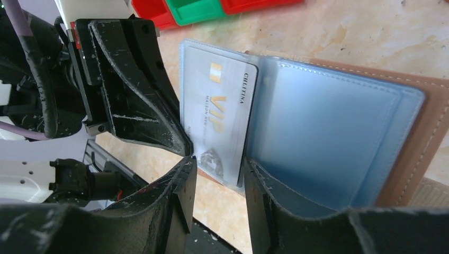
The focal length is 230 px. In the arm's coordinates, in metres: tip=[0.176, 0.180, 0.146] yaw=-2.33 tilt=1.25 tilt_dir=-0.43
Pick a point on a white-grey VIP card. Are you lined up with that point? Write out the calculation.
White-grey VIP card: at (218, 78)
Where the gripper would land, going straight down: (226, 161)
Gap right in the picture ~ 0.015 m (measured in the arm's xy plane; from this camera angle, the point appears left of the landing spot)
Gap up in the picture ~ 0.046 m
Picture right, in the arm's axes = (cos(yaw), sin(yaw)) = (cos(-2.33), sin(-2.33)) = (-0.688, -0.725)
Picture up, in the arm's axes = (-sin(yaw), cos(yaw)) = (0.725, -0.688)
Move = gap right * picture right + gap up * picture up = 0.015 * (-0.688, -0.725) + 0.046 * (0.725, -0.688) = (0.023, -0.043) m
Target = tip + move = (0.176, 0.180) + (0.023, -0.043) = (0.199, 0.137) m
Length of the move = sqrt(0.023**2 + (-0.043)**2) = 0.049 m
Lined up (within 0.02 m)? 0.049 >= 0.02, so no
